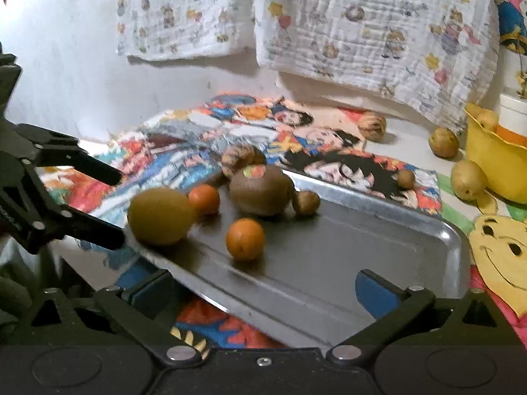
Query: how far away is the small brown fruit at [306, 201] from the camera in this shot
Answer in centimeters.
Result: ~28.4 cm
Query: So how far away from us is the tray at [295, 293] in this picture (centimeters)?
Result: ~21.3 cm
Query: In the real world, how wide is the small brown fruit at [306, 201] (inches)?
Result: ~1.2 in
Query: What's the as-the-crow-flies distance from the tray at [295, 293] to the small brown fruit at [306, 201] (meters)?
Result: ~0.103 m
